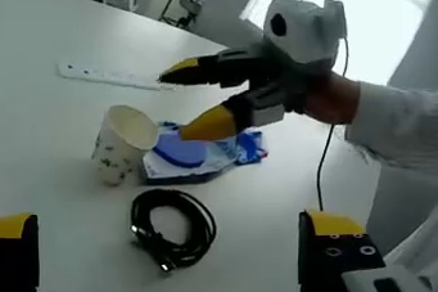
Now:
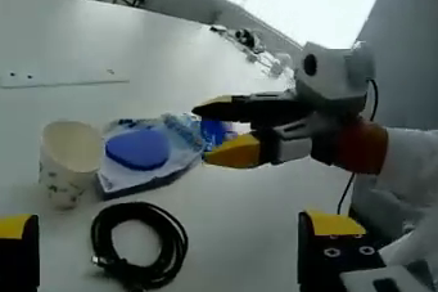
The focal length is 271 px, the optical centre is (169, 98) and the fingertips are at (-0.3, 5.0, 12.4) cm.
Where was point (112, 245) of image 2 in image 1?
[149, 220]
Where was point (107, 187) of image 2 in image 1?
[150, 173]
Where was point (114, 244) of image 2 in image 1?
[151, 220]
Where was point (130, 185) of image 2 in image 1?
[170, 176]
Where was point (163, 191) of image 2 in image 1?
[198, 186]
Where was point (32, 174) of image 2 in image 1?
[85, 150]
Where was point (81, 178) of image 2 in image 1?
[135, 155]
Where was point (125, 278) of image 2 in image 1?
[157, 252]
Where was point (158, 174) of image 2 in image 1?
[195, 171]
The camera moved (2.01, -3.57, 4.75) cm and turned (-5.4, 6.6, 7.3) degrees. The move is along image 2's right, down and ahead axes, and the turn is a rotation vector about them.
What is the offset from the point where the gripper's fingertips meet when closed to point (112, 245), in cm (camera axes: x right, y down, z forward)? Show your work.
Same point in image 1: (149, 220)
Lens distortion: too large to triangulate
Estimated depth ~ 24.8 cm
Right of the camera ~ -5.9 cm
Down from the camera ~ 15.2 cm
Offset = (right, down, depth) - fingertips = (-5.9, 15.2, 24.8) - (-0.3, 5.0, 12.4) = (-5.6, 10.2, 12.4) cm
Is that point where the fingertips would close? no
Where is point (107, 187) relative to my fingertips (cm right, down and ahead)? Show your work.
Same point in image 1: (150, 173)
Lens distortion: too large to triangulate
Estimated depth ~ 31.1 cm
Right of the camera ~ -7.5 cm
Down from the camera ~ 10.8 cm
Offset = (right, down, depth) - fingertips = (-7.5, 10.8, 31.1) - (-0.3, 5.0, 12.4) = (-7.2, 5.8, 18.7) cm
Is that point where the fingertips would close? no
